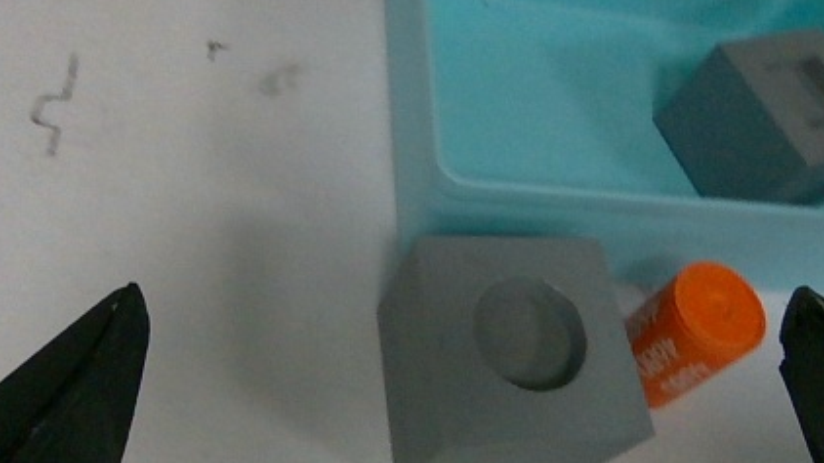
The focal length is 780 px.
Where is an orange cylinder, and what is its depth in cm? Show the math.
Location: (692, 333)
Endpoints: (663, 288), (717, 372)
Size in pixels = √((717 − 663)² + (372 − 288)²) = 100 px
Actual size ≈ 4.3 cm
Depth = focal length × actual size / size in pixels = 780 × 4.3 / 100 = 33.5 cm
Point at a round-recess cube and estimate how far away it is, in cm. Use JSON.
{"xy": [512, 385], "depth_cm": 30.7}
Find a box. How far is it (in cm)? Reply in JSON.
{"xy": [428, 92], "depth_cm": 36.4}
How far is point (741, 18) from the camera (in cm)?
58.9
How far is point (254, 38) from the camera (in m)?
0.49
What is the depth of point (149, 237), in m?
0.40
